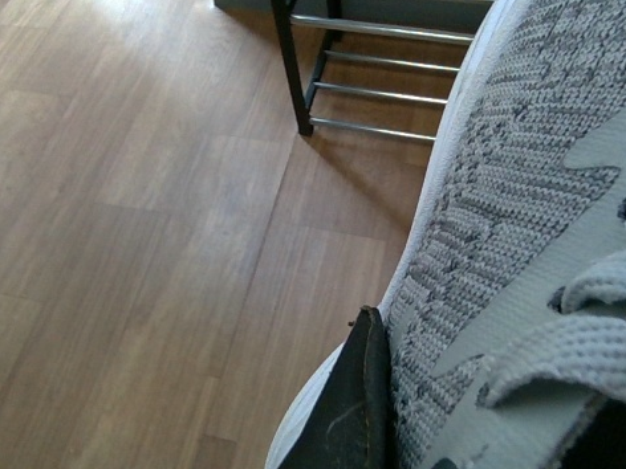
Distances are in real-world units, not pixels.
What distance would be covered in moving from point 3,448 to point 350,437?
625 millimetres

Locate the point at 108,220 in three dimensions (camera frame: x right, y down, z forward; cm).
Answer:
(-25.6, -1.8, 67.2)

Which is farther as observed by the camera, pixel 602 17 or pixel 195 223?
pixel 195 223

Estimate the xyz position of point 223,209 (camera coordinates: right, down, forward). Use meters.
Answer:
(-0.110, -0.031, 0.659)

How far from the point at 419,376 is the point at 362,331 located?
0.52 inches

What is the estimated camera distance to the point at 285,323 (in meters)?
0.583

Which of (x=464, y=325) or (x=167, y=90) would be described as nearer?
(x=464, y=325)

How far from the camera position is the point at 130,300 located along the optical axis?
2.036 ft

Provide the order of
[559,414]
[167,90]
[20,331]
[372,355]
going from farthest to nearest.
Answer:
[167,90]
[20,331]
[372,355]
[559,414]

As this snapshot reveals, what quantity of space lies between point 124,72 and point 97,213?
0.246 meters

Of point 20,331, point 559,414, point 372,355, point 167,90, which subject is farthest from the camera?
point 167,90

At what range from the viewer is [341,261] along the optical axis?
23.81 inches

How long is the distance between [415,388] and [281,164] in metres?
0.614

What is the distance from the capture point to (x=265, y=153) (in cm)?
69.0

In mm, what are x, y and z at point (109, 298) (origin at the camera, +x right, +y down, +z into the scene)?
(-235, 74, 625)

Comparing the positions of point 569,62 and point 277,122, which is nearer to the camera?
point 569,62

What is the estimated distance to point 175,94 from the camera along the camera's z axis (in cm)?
75.8

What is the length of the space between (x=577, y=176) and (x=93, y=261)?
0.653m

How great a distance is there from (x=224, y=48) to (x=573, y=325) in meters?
0.802

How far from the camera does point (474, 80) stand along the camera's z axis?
11.0 centimetres

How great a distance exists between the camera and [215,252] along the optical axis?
63.4 centimetres

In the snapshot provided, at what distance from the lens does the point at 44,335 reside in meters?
0.614

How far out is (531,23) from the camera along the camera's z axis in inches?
3.85
